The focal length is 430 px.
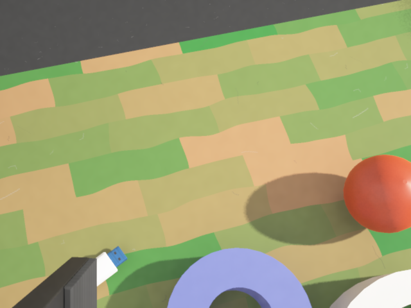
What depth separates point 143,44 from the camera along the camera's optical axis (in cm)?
128.4

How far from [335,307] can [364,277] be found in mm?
27

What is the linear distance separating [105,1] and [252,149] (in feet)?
4.016

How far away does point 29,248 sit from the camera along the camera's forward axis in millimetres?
216

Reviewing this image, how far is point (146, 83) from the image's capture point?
0.257 metres

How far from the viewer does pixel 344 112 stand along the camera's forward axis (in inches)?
10.32

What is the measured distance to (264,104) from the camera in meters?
0.259

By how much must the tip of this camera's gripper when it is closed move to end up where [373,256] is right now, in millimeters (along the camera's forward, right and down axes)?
(98, 69, 12)

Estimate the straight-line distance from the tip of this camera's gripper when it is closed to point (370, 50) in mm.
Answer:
203

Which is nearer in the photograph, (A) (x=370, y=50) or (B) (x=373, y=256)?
(B) (x=373, y=256)

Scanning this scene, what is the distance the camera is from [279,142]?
251 millimetres

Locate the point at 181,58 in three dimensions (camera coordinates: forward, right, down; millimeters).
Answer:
(266, -15, -59)

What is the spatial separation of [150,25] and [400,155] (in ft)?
3.804

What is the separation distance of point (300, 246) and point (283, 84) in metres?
0.098

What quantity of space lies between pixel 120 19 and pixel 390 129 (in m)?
1.180

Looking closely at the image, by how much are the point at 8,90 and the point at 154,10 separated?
3.806 feet

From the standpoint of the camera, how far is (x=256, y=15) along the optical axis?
4.469 feet

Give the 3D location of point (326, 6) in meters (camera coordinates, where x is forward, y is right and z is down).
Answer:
(1.400, 0.388, -0.473)

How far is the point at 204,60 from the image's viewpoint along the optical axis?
267 millimetres

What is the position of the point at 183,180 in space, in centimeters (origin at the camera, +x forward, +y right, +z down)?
(23.7, -1.2, 1.5)

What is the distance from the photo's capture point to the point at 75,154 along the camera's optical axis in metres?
0.237
